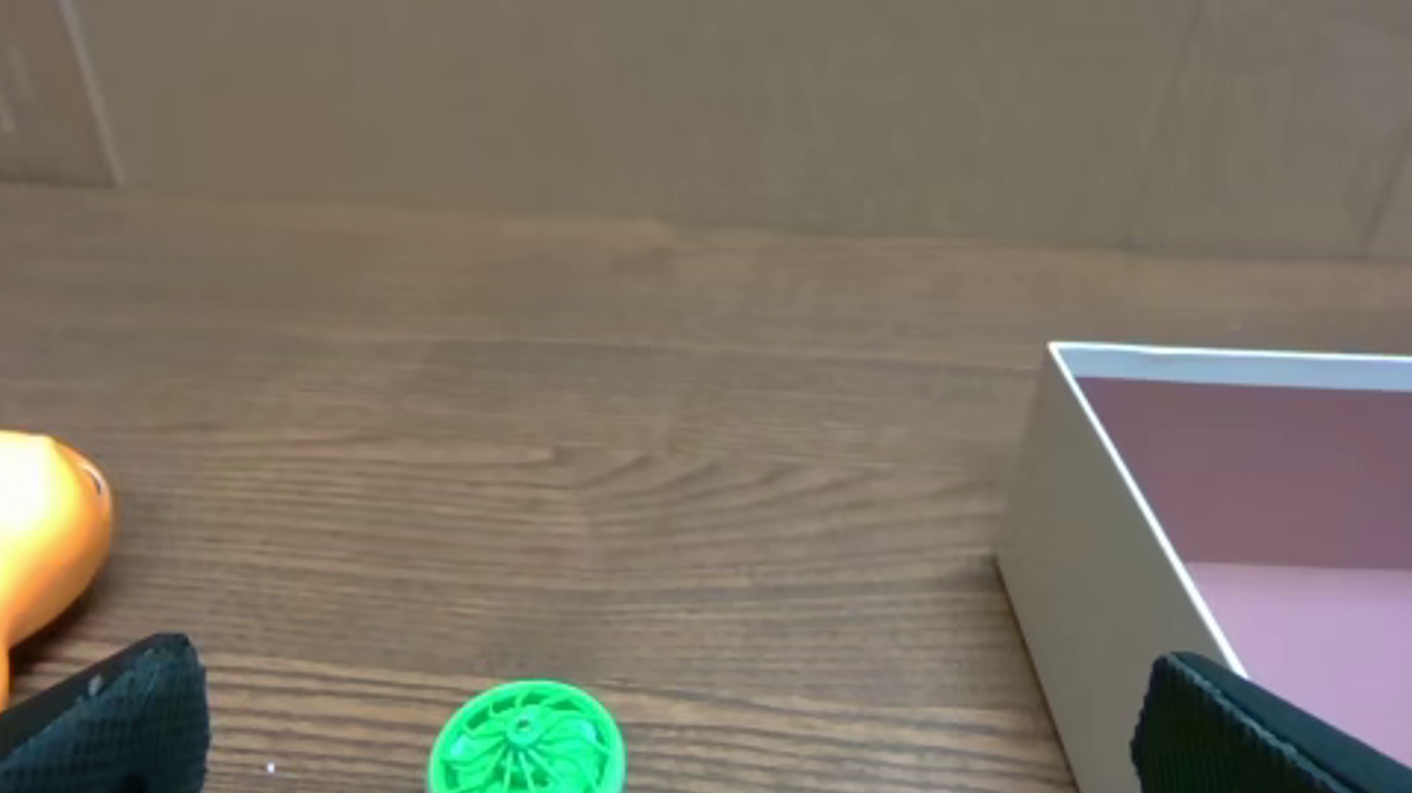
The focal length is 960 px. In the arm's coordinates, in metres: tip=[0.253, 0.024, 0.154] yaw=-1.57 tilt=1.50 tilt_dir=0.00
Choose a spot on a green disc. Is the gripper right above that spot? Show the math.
Green disc: pixel (529, 767)
Where the gripper would land: below the picture
Offset right in the picture ≈ -0.032 m
Offset up in the picture ≈ 0.090 m
Picture right, in the arm's axes = (cos(yaw), sin(yaw)) = (cos(-1.57), sin(-1.57)) = (0.001, -1.000)
Picture up, in the arm's axes = (-sin(yaw), cos(yaw)) = (1.000, 0.001)
Move = offset right × picture right + offset up × picture up = -0.032 × (0.001, -1.000) + 0.090 × (1.000, 0.001) = (0.090, 0.032) m
Target = tip + move = (0.253, 0.024) + (0.090, 0.032) = (0.343, 0.056) m
Length of the move = √(0.090² + 0.032²) = 0.096 m
Lined up (within 0.02 m)? 0.096 ≥ 0.02, so no
